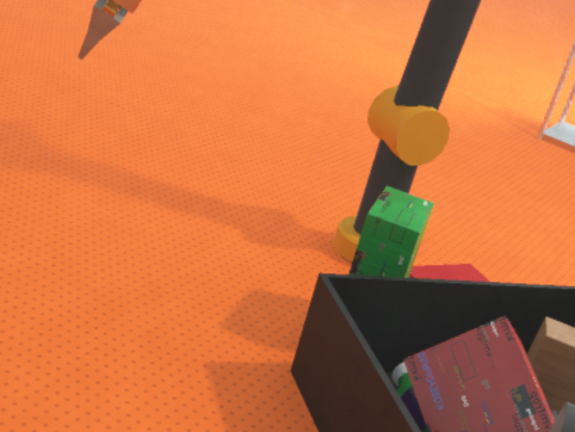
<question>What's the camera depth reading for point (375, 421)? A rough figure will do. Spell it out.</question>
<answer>seventy-one centimetres</answer>
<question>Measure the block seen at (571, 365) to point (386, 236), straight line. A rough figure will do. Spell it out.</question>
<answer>twenty-two centimetres</answer>
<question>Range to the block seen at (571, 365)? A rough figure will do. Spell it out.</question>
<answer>seventy-nine centimetres</answer>
